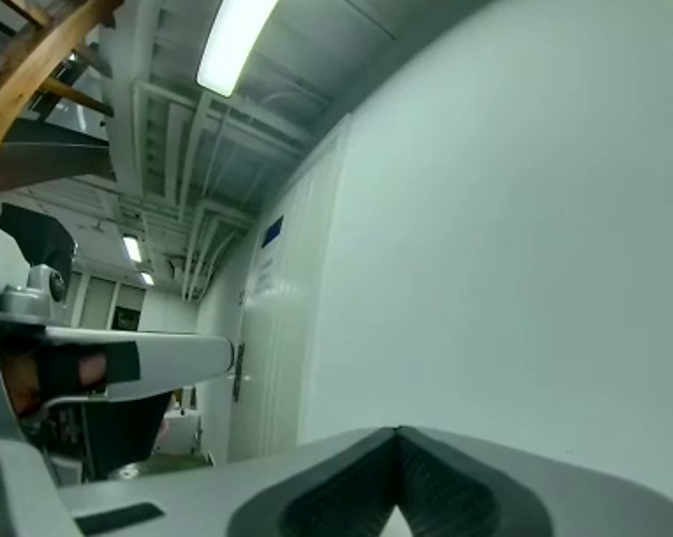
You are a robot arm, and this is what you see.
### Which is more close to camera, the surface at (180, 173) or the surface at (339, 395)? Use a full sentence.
Measured from the camera, the closer of the surface at (180, 173) and the surface at (339, 395) is the surface at (339, 395).

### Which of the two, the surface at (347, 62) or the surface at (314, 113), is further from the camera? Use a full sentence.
Comparing the surface at (347, 62) with the surface at (314, 113), the object at greater depth is the surface at (314, 113).

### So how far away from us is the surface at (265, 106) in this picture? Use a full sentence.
The depth of the surface at (265, 106) is 132.6 centimetres.

